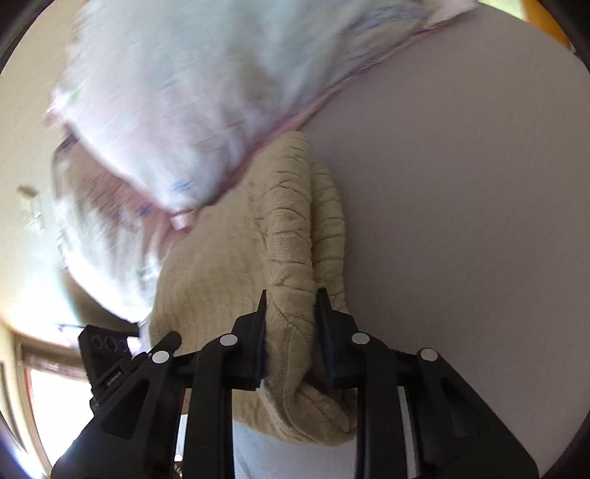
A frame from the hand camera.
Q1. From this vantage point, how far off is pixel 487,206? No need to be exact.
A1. 95 millimetres

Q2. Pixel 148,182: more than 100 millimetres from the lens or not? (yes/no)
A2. yes

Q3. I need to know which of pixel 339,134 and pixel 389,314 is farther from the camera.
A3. pixel 339,134

